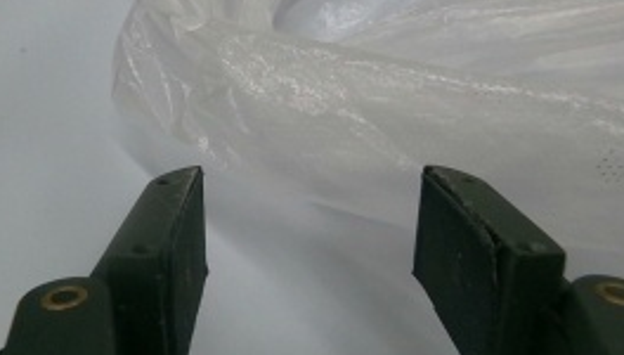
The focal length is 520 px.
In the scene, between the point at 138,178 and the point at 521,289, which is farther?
the point at 138,178

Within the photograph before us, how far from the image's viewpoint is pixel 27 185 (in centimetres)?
17.7

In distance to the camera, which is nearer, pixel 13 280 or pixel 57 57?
pixel 13 280

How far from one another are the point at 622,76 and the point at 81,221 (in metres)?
0.175

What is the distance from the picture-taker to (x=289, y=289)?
14.5cm

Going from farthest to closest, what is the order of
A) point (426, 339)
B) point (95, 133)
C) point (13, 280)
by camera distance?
point (95, 133), point (13, 280), point (426, 339)

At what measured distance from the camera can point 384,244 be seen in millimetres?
147

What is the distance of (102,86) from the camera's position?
195mm

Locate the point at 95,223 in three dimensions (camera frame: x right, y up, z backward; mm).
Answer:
(-71, -15, -165)

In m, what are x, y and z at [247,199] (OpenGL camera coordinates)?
(-0.021, -0.007, -0.161)

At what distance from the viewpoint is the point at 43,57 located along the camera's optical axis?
20.9cm

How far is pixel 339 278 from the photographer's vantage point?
14.4 cm

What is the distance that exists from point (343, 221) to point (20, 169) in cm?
12.1

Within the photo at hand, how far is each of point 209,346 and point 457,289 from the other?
8.1cm

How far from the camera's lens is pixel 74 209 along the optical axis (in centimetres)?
16.9

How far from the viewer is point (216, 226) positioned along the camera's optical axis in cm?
15.8
